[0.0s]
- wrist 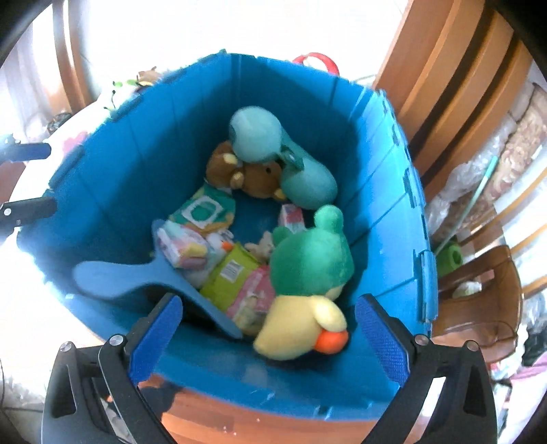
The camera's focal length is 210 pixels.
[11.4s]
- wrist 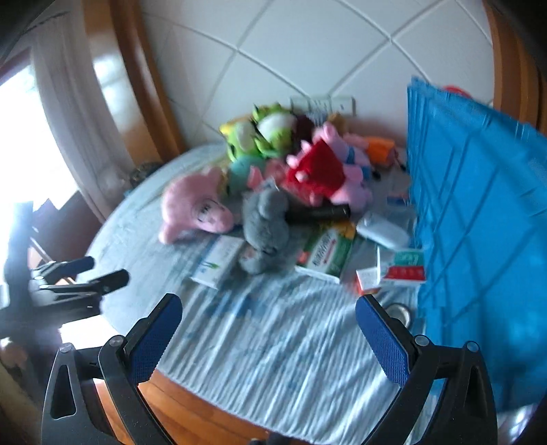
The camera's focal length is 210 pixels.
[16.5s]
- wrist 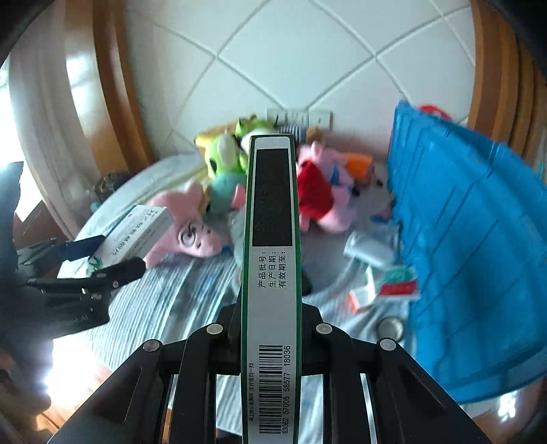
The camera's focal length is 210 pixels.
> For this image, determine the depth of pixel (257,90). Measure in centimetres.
68.5
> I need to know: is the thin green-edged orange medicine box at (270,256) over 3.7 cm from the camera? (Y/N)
Y.
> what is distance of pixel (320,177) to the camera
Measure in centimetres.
41.5
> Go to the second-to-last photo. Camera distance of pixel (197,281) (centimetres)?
40.2
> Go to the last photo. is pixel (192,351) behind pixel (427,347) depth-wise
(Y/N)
N.
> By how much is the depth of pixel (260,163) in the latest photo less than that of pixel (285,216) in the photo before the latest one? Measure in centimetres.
36.4
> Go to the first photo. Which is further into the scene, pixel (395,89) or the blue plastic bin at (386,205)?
pixel (395,89)
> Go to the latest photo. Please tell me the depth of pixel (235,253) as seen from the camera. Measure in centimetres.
41.0
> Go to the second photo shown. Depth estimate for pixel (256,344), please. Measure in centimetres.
30.6
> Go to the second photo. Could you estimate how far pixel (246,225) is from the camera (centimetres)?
42.3
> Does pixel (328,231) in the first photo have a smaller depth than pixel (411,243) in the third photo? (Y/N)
Y.
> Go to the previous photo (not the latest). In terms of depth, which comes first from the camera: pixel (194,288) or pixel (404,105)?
pixel (194,288)
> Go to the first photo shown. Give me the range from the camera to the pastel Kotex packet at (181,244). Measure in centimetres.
29.8
